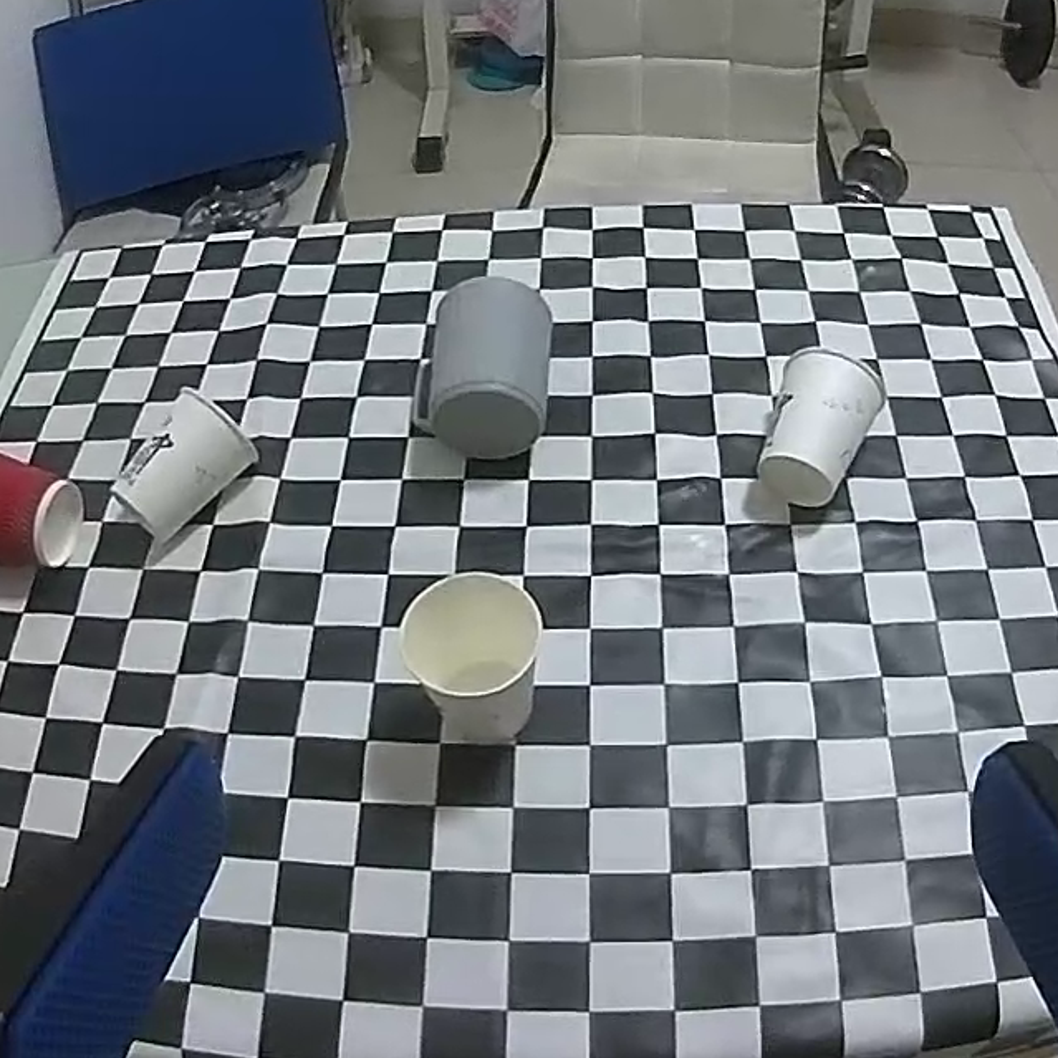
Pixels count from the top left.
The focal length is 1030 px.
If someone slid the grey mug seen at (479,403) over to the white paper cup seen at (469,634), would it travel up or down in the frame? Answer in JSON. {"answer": "down"}
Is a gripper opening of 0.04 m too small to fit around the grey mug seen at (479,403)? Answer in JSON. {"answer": true}
